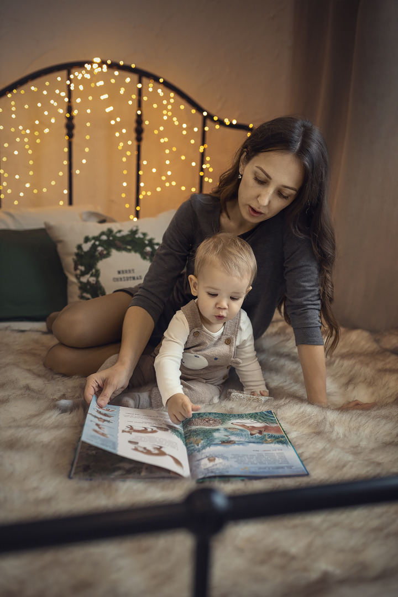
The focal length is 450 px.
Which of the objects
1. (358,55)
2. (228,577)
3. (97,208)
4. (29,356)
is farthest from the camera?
(97,208)

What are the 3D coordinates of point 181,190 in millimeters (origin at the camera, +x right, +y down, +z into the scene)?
(-85, -510, 2148)

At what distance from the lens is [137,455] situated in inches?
30.0

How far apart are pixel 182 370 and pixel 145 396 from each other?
13cm

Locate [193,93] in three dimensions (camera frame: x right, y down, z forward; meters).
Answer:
(-0.02, -0.93, 2.05)

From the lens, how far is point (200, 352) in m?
1.10

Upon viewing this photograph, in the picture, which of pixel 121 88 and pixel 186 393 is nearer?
pixel 186 393

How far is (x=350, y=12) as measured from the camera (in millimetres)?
1649

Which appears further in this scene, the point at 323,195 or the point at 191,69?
the point at 191,69

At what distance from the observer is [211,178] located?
7.11 ft

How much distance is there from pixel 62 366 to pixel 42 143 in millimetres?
1130

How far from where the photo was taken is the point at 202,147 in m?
2.02

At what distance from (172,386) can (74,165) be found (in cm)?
137

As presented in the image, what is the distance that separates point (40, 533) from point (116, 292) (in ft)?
3.25

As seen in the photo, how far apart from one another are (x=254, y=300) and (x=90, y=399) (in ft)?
1.77

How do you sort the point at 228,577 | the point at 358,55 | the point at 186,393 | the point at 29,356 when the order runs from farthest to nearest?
the point at 358,55
the point at 29,356
the point at 186,393
the point at 228,577

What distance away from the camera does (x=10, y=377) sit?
44.1 inches

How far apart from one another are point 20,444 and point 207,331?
0.48m

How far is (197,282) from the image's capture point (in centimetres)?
106

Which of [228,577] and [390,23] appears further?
[390,23]

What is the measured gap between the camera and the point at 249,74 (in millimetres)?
2074

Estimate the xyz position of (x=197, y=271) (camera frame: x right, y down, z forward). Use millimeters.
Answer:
(-5, -63, 1062)

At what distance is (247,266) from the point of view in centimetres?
103
